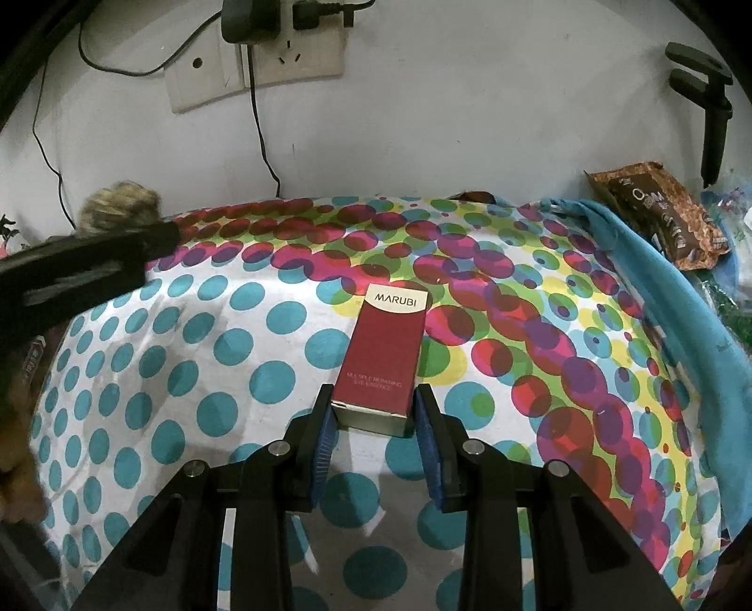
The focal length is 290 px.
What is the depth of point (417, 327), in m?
0.12
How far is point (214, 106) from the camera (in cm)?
18.1
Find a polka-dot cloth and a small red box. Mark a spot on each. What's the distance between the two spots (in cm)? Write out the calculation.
Polka-dot cloth: pixel (539, 351), depth ≈ 14.5 cm
Small red box: pixel (372, 397), depth ≈ 10.4 cm
Difference in the image plane ≈ 9.5 cm
Depth difference = 14.5 - 10.4 = 4.1 cm
Total distance = sqrt(difference in the image plane^2 + depth difference^2) = sqrt(9.5^2 + 4.1^2) = 10.3 cm
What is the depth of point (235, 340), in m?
0.15
